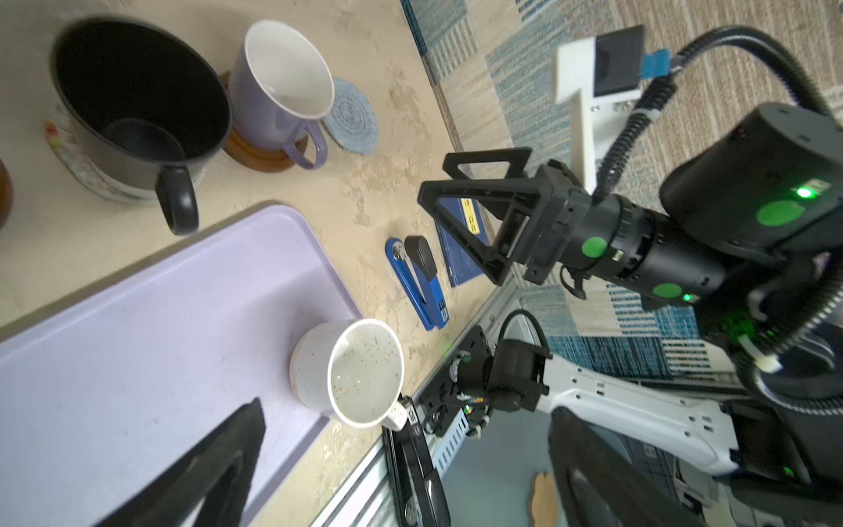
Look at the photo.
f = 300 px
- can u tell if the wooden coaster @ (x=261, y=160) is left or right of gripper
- Left, as far as I can tell.
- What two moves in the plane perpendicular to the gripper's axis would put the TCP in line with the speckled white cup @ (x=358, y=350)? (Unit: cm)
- In the gripper frame, pointing the fingers straight at the speckled white cup @ (x=358, y=350) calls for a shift of 5.5 cm to the left and 14.7 cm down.
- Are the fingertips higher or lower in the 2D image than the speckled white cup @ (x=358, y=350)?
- The fingertips are lower in the 2D image.
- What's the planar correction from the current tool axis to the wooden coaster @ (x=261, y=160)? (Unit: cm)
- The in-plane displacement from the gripper axis to the wooden coaster @ (x=261, y=160) amounts to 15.9 cm to the left and 3.0 cm up.
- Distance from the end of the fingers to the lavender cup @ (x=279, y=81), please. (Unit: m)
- Estimated at 0.363 m.
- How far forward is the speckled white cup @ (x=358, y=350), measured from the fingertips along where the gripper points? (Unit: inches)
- I'd say 7.3 in.
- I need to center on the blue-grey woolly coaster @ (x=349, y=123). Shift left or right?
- Left.
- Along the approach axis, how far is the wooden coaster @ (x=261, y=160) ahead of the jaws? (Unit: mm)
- Around 270 mm to go.
